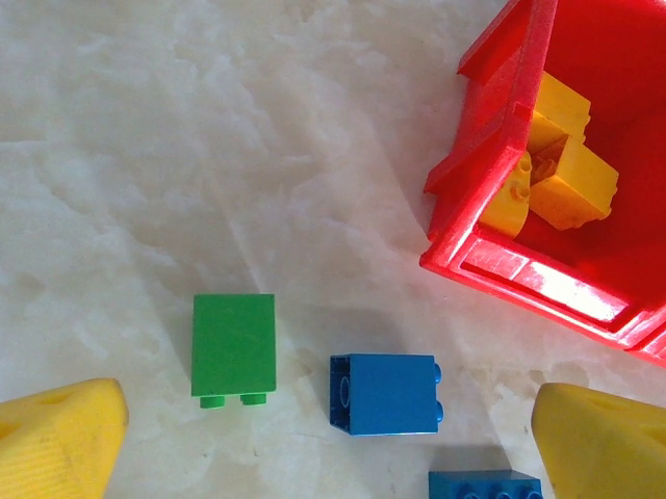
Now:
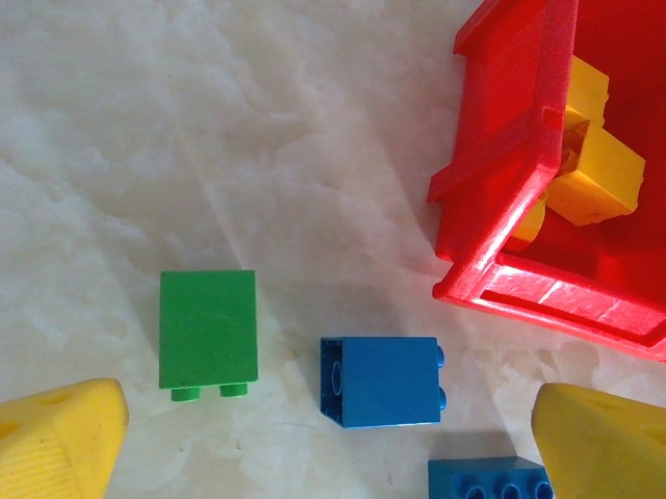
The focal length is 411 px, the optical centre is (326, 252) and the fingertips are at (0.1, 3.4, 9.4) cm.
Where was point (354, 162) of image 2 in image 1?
[360, 198]
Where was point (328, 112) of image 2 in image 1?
[337, 154]
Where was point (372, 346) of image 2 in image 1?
[376, 362]
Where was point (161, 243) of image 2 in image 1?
[191, 270]
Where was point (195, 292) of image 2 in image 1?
[222, 312]
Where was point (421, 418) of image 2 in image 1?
[421, 428]
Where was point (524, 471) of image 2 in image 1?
[518, 482]
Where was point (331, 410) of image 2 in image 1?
[340, 421]
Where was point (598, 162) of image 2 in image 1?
[573, 168]
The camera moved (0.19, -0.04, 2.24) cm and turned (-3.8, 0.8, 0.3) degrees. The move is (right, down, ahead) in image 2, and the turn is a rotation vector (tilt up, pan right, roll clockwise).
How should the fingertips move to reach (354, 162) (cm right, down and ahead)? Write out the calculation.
In image 1: (360, 198)
Lens distortion: small
Without the rotation = (360, 198) rotated by (3.8, -0.8, -0.3) degrees = (354, 170)
Shift in y = 170 - 162 = 8 px, too small to triangulate
Depth by eye ≈ 19.9 cm
Right of the camera = (x - centre x) · depth / focal length = (354 - 326) · 19.9 / 411 = 1.4 cm
Down from the camera = (y - centre y) · depth / focal length = (162 - 252) · 19.9 / 411 = -4.4 cm
From the fingertips = (right, down, depth) - fingertips = (1.4, -4.4, 19.9) - (0.1, 3.4, 9.4) = (1.3, -7.8, 10.5) cm
Would the fingertips close on that exact spot? no
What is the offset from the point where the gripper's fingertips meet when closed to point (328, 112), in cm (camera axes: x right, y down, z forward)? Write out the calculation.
In image 1: (337, 154)
Lens distortion: small
Without the rotation = (337, 154) rotated by (3.8, -0.8, -0.3) degrees = (331, 125)
Shift in y = 125 - 112 = 13 px
Pixels from centre = 125 - 252 = -127 px
Depth = (focal length · move down - pixels from centre · move ahead) / shift = (411 · (-0.04) - (-127) · 2.24) / 13 = (-16.44 - (-284.48)) / 13 = 268.04 / 13 = 20.6 cm
Right of the camera = (x - centre x) · depth / focal length = (328 - 326) · 20.6 / 411 = 0.1 cm
Down from the camera = (y - centre y) · depth / focal length = (112 - 252) · 20.6 / 411 = -7.0 cm
From the fingertips = (right, down, depth) - fingertips = (0.1, -7.0, 20.6) - (0.1, 3.4, 9.4) = (0.0, -10.4, 11.2) cm
Would the fingertips close on that exact spot? no
